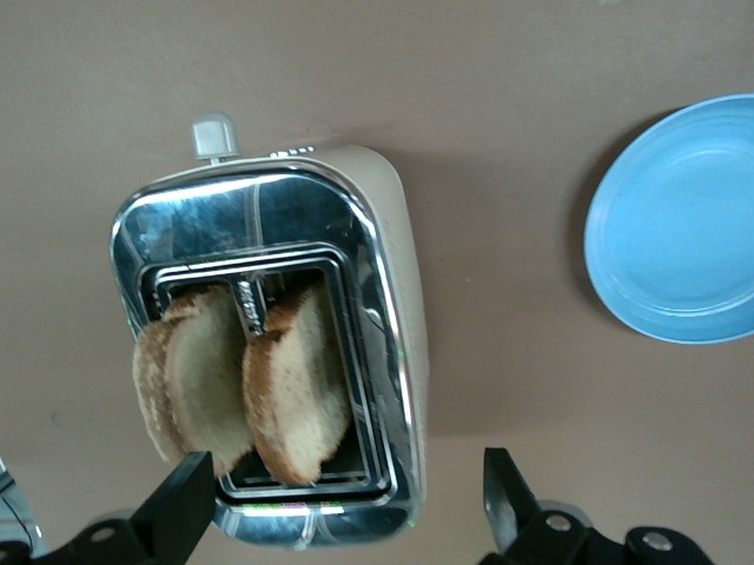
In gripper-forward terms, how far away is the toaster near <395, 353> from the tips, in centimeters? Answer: Roughly 8.7 centimeters
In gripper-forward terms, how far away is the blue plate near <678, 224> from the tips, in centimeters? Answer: Roughly 21.7 centimeters
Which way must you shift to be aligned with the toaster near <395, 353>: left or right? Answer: Right
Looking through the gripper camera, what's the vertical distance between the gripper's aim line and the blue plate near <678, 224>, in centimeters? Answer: 9.6 centimeters up
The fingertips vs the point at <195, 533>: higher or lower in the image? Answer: Higher
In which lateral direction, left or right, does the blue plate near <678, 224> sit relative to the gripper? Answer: Right
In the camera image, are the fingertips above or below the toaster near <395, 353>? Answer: Below
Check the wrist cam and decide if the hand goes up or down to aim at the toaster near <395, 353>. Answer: Up
